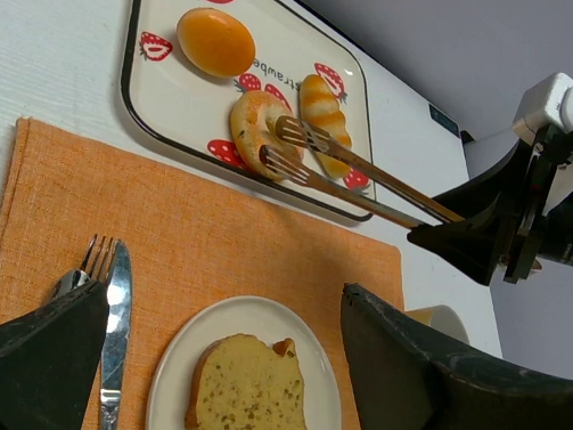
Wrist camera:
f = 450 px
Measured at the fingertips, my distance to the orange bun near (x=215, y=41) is 0.35 meters.
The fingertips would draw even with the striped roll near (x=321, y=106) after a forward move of 0.38 meters.
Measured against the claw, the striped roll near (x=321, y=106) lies right.
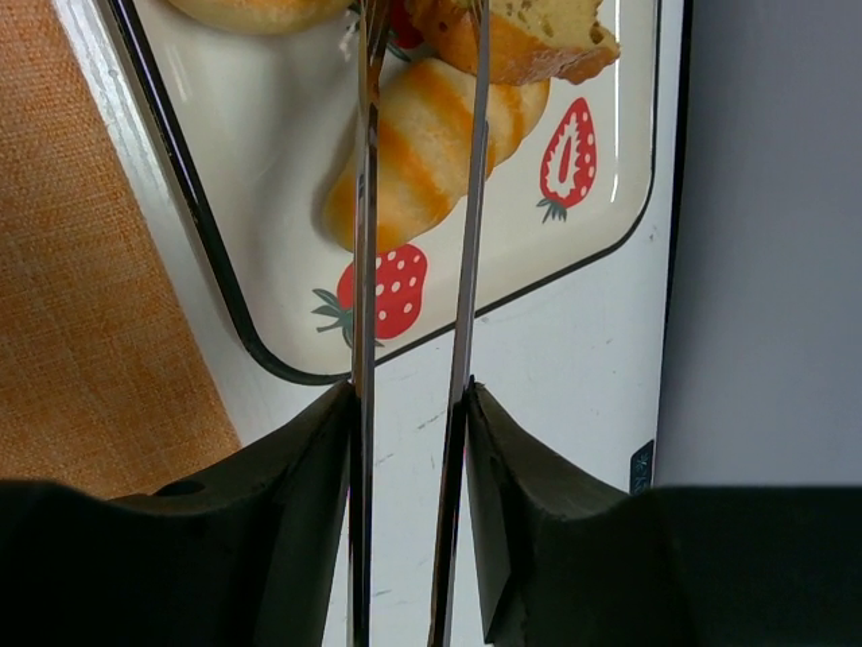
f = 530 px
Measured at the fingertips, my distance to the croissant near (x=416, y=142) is 0.11 meters.
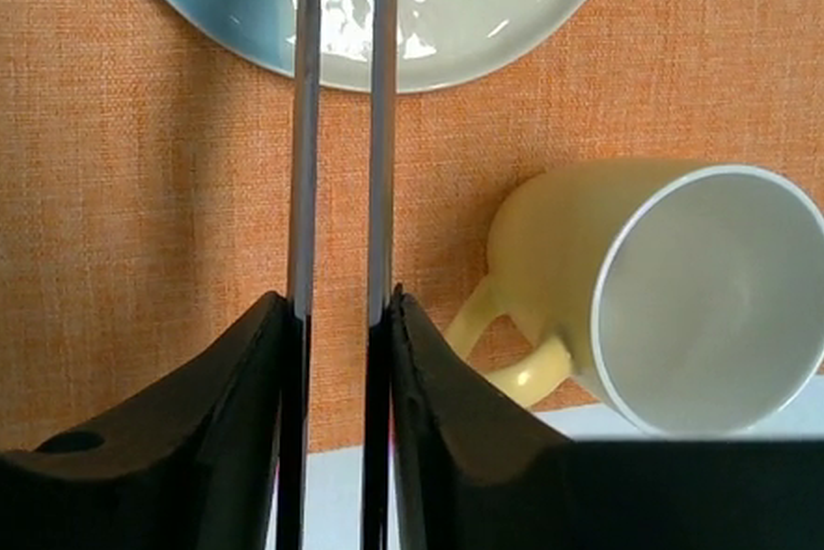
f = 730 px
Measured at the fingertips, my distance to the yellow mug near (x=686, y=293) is 0.16 meters.
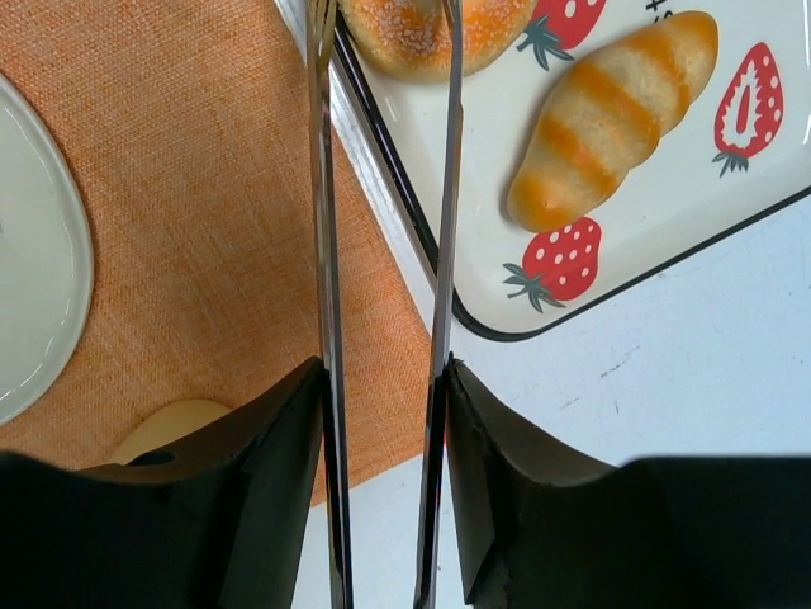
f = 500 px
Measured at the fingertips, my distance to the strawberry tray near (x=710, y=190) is 0.25 meters.
